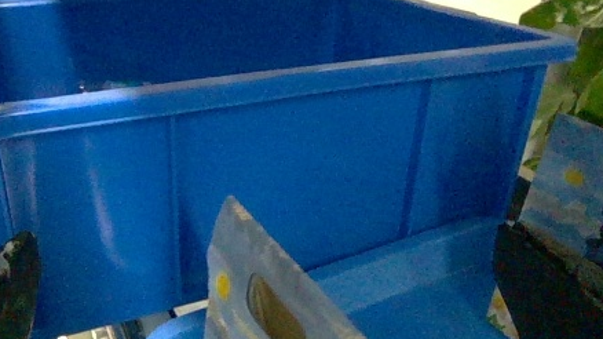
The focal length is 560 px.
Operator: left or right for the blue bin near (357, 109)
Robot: Right
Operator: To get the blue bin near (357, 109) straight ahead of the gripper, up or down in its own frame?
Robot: Down
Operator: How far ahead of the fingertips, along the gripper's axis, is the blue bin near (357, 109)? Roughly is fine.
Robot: 0.25 m
